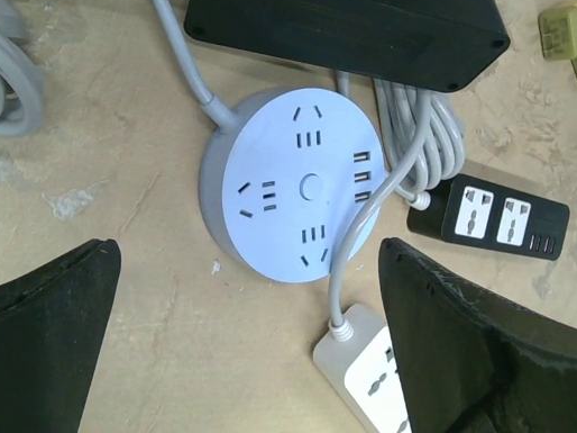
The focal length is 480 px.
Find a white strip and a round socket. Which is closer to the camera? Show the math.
White strip: pixel (374, 371), depth ≈ 29.4 cm
Round socket: pixel (294, 186), depth ≈ 25.9 cm
Depths: 25.9 < 29.4
Answer: round socket
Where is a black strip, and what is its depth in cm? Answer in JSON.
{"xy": [487, 215], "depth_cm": 34.6}
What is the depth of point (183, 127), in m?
0.254
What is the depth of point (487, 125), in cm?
38.2
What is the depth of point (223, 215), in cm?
24.0
